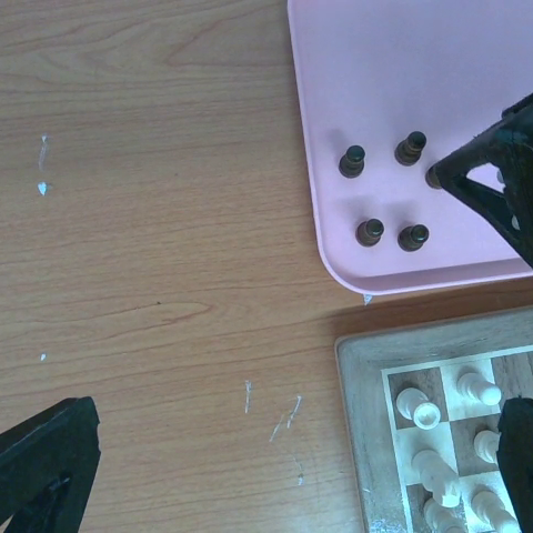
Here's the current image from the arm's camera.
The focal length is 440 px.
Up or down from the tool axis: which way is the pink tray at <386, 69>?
Up
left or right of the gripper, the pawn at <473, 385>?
Right
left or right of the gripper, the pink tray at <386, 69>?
Right
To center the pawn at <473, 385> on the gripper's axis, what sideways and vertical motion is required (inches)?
Right 3.7 in; down 3.3 in
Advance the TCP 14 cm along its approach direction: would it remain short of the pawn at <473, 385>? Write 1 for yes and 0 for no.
0
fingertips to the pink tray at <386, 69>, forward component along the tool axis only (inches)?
9.5 in
